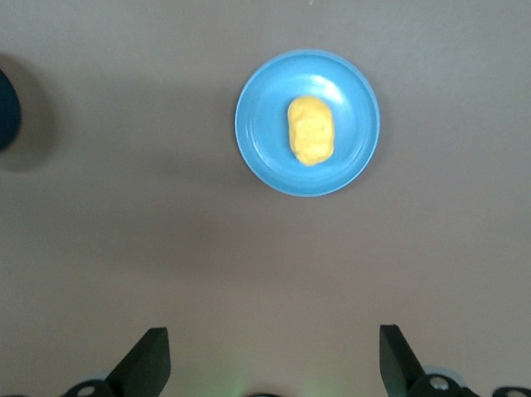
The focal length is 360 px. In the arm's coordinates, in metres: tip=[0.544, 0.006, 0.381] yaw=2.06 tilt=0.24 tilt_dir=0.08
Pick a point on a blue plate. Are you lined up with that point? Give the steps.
Blue plate: at (315, 73)
Spot straight below the gripper: (311, 164)
Gap right in the picture ~ 0.003 m
Gap up in the picture ~ 0.116 m
Picture right, in the arm's axes = (cos(yaw), sin(yaw)) = (cos(2.06), sin(2.06)) = (-0.470, 0.883)
Picture up, in the arm's axes = (-sin(yaw), cos(yaw)) = (-0.883, -0.470)
Move = gap right * picture right + gap up * picture up = 0.003 * (-0.470, 0.883) + 0.116 * (-0.883, -0.470) = (-0.104, -0.052) m
Goal = tip + move = (0.544, 0.006) + (-0.104, -0.052) = (0.440, -0.046) m
Length of the move = sqrt((-0.104)**2 + (-0.052)**2) = 0.116 m
Lined up (within 0.02 m)? 0.116 >= 0.02, so no
